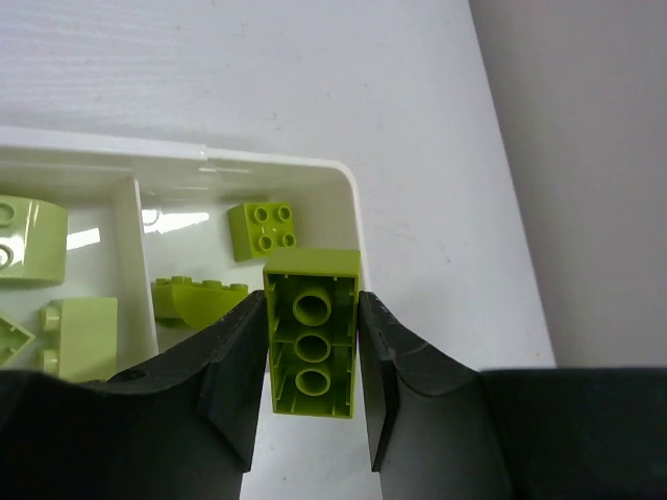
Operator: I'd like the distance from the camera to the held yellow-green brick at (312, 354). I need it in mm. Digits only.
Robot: 144
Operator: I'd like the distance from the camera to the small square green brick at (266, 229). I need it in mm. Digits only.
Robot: 230
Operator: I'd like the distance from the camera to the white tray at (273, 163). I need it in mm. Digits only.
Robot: 192
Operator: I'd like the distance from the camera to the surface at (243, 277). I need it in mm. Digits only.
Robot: 239
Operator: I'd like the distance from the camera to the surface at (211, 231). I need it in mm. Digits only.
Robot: 228
